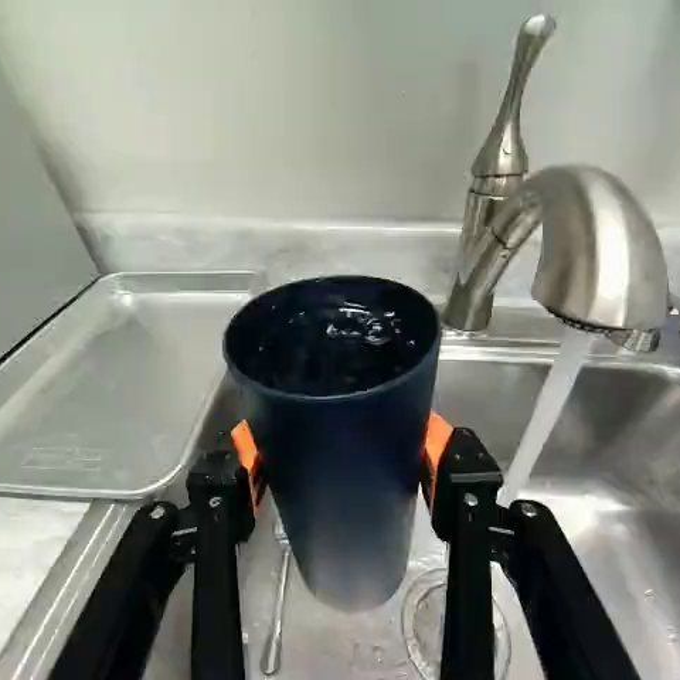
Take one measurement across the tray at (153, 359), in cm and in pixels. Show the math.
Physical span ≈ 33.3 cm
Endpoints: (8, 492), (250, 272)
Span in the image = √((250 - 8)² + (492 - 272)²) = 327 px
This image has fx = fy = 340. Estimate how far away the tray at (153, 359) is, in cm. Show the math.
Depth = focal length × physical span / span in the image = 340 × 33.3 / 327 = 34.6 cm
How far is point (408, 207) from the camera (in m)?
0.42
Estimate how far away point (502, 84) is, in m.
0.34
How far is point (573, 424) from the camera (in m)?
0.41
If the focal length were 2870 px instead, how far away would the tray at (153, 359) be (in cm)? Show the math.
Depth = focal length × physical span / span in the image = 2870 × 33.3 / 327 = 292.3 cm
